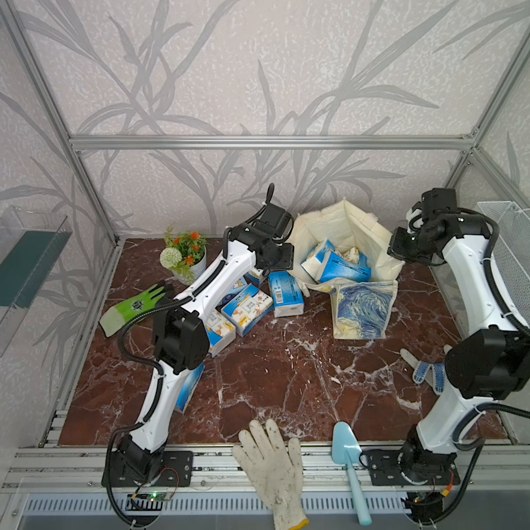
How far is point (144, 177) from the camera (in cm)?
107.2
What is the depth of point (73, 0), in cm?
72.2
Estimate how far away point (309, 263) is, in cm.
99.3
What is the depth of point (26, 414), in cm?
81.7
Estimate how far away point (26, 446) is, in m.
0.812
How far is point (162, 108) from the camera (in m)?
0.906
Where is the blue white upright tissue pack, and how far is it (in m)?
(286, 292), 0.974 m
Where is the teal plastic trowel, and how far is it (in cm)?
(346, 451), 77.4 cm
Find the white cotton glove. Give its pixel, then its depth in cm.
(278, 478), 72.2 cm
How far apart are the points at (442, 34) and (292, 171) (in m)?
0.500
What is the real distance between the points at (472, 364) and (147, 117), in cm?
95.1
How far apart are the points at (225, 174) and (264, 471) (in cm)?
84.7
